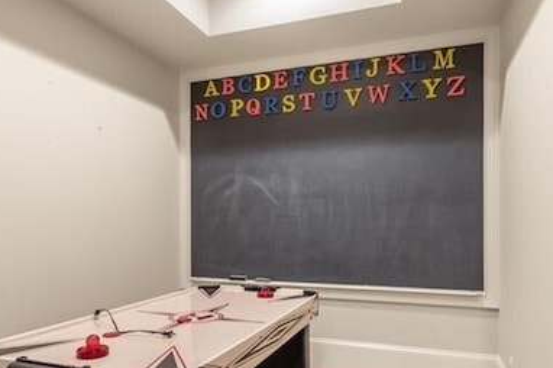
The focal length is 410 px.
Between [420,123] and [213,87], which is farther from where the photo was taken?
[213,87]

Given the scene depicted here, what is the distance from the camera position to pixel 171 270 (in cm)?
342

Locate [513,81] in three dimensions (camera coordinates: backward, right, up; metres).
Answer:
(-2.39, 1.31, 0.55)

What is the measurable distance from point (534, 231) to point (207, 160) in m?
2.46

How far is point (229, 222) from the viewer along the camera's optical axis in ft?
11.3

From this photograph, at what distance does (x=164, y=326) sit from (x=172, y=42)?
2.22m

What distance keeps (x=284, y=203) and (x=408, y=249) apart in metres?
1.00

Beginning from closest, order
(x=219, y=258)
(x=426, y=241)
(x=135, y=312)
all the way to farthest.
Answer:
1. (x=135, y=312)
2. (x=426, y=241)
3. (x=219, y=258)

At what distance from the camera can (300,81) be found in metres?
3.33

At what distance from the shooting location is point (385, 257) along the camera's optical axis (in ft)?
9.82

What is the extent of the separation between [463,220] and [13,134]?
281 centimetres

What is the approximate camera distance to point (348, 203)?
10.2ft

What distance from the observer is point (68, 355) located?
49.1 inches

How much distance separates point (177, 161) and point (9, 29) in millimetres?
1587

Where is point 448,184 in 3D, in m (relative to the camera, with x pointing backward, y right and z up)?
(-2.91, 1.19, -0.02)

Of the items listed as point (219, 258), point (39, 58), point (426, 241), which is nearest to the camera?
point (39, 58)

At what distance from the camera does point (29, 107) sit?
230 centimetres

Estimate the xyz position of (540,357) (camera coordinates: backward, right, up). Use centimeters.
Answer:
(-178, 116, -77)

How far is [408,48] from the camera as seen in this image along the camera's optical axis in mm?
3078

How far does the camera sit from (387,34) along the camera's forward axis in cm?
301

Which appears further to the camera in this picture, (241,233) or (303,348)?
(241,233)

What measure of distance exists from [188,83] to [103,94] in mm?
958
